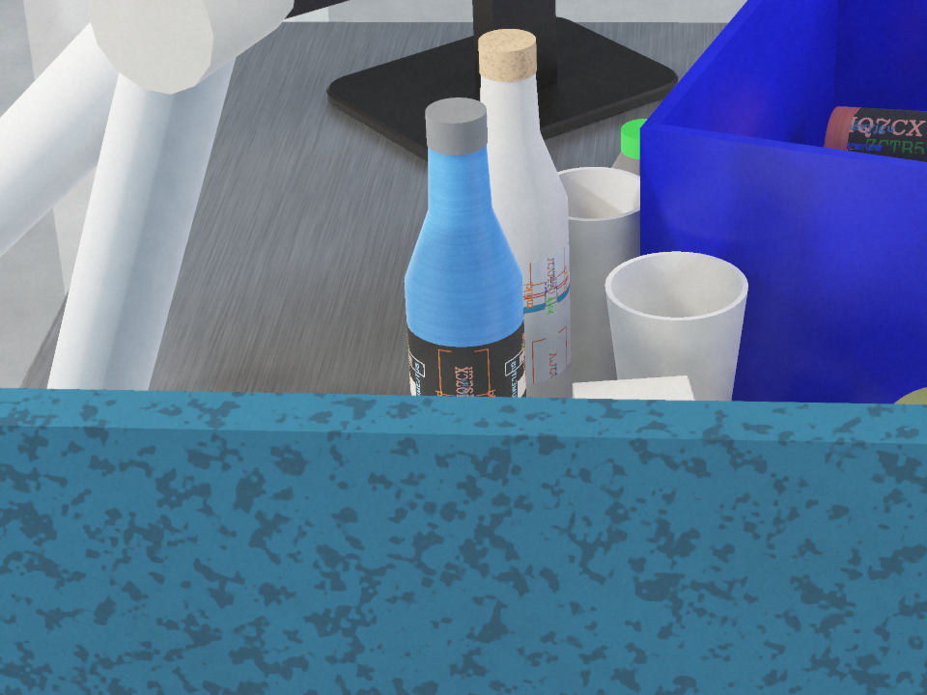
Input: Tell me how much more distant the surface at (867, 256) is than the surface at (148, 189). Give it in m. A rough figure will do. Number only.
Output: 0.3
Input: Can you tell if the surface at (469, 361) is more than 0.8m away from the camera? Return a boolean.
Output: true
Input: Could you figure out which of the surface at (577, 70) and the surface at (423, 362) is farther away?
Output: surface at (577, 70)
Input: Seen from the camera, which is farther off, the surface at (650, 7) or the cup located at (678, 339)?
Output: surface at (650, 7)
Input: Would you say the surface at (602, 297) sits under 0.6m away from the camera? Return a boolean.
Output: false
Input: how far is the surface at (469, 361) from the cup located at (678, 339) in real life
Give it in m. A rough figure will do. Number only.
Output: 0.1
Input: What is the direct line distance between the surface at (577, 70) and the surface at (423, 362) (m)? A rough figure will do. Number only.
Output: 0.6
